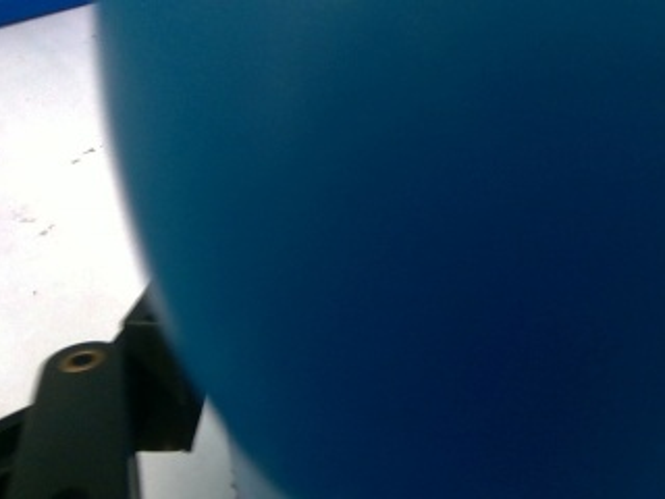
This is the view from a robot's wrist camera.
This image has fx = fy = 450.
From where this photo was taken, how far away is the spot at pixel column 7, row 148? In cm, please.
around 24.0 cm
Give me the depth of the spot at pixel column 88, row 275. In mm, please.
around 192 mm
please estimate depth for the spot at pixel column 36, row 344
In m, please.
around 0.169 m
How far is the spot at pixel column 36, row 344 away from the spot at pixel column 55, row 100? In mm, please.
around 178 mm
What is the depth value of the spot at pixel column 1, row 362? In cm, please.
around 16.3 cm
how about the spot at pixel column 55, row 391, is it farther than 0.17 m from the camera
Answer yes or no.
no
